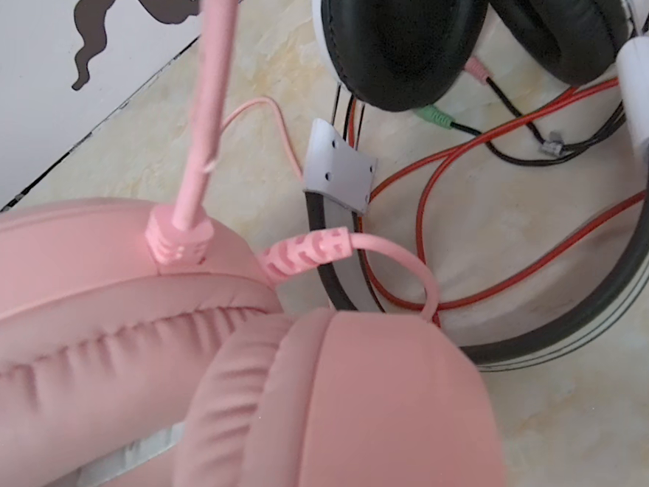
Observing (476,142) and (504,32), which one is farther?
(504,32)

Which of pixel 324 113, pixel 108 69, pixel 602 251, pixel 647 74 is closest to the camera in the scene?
pixel 647 74

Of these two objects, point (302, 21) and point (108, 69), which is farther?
point (108, 69)

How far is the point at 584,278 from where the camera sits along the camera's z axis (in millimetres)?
208

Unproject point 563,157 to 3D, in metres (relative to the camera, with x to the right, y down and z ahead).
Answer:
(0.118, -0.039, 0.235)

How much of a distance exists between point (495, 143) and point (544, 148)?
32mm

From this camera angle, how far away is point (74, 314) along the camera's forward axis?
94mm

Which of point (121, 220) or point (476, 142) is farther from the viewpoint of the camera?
point (476, 142)

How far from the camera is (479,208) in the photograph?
0.836ft

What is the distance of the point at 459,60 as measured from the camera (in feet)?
0.927

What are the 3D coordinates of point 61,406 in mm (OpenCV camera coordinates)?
(-46, 27, 92)

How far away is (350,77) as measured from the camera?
25.8 centimetres

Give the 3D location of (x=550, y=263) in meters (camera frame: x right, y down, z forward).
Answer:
(0.106, 0.008, 0.220)

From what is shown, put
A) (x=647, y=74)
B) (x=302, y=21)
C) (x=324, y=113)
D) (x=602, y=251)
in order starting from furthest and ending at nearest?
(x=302, y=21) > (x=324, y=113) > (x=602, y=251) > (x=647, y=74)

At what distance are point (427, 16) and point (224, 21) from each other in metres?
0.203

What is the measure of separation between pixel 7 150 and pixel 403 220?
530 millimetres

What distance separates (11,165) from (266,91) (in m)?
0.387

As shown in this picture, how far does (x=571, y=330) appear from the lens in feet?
0.552

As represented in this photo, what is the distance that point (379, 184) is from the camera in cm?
29.7

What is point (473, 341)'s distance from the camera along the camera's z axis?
22.8 cm

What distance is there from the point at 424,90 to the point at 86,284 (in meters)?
0.223

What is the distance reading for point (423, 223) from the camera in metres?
0.273

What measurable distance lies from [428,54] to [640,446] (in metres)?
0.205
